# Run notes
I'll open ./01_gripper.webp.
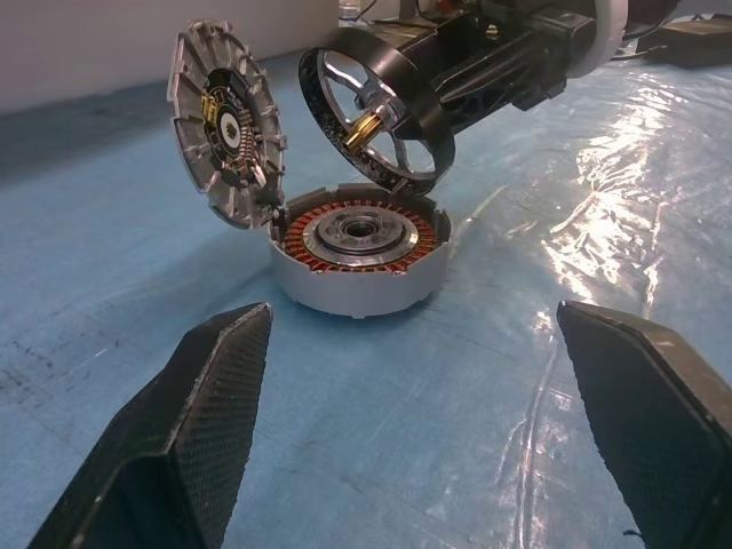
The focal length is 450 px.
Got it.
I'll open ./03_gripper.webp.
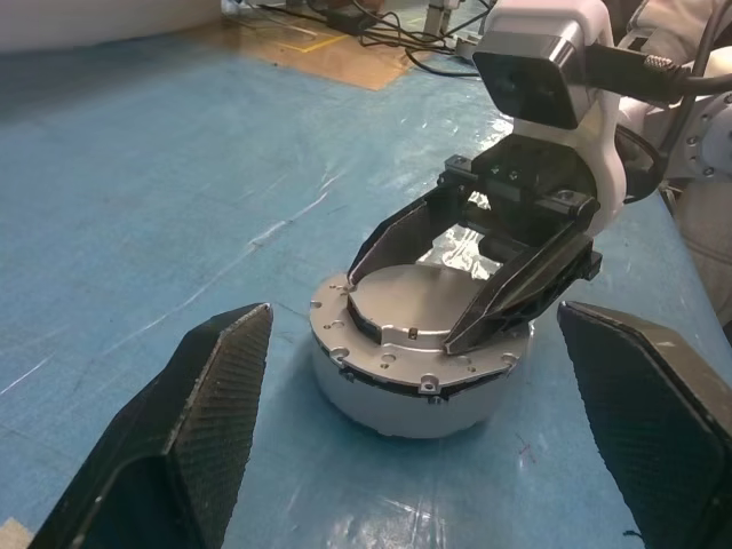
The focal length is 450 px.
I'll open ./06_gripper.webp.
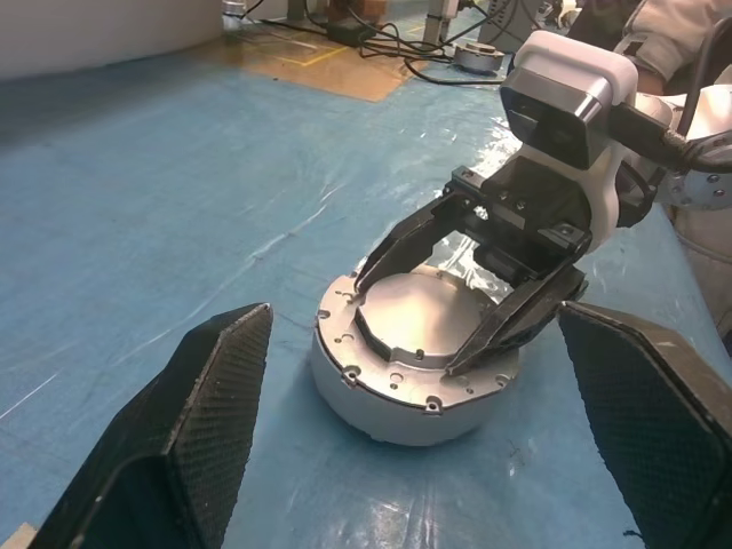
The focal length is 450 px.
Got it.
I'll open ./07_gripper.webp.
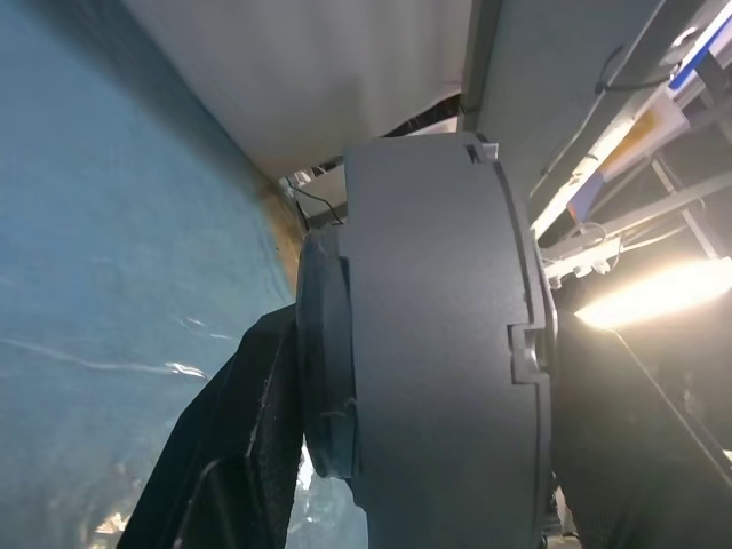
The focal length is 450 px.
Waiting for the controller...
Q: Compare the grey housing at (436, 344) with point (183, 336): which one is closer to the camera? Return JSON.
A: {"answer": "grey housing at (436, 344)"}
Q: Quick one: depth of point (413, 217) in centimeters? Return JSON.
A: {"answer_cm": 8}
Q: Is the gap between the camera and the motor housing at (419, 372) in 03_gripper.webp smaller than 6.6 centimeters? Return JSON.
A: {"answer": false}
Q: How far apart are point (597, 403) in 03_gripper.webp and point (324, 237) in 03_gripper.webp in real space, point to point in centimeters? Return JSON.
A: {"answer_cm": 23}
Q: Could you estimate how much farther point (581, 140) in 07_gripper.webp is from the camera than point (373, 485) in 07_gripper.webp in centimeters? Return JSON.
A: {"answer_cm": 52}
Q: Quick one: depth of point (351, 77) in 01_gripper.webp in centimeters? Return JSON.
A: {"answer_cm": 21}
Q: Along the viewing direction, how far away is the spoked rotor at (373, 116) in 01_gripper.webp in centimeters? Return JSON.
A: {"answer_cm": 21}
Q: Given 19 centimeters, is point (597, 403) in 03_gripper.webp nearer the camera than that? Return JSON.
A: {"answer": true}
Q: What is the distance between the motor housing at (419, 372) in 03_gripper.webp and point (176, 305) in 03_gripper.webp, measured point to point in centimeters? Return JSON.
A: {"answer_cm": 14}
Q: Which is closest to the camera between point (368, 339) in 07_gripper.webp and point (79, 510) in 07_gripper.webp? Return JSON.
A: {"answer": "point (368, 339) in 07_gripper.webp"}
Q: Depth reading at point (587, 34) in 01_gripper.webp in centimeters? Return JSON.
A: {"answer_cm": 19}
